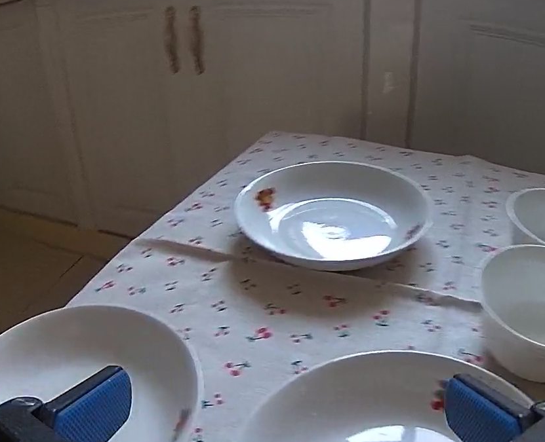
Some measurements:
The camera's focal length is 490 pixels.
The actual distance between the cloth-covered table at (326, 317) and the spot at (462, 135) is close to 602 millimetres.
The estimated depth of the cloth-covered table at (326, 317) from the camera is 366 millimetres.
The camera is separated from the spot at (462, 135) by 832 millimetres.
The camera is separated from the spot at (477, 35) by 732 millimetres.
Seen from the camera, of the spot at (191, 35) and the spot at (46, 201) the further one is the spot at (46, 201).
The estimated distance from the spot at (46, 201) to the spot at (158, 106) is 594 millimetres.
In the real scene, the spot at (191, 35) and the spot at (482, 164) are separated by 646 millimetres, point to point.
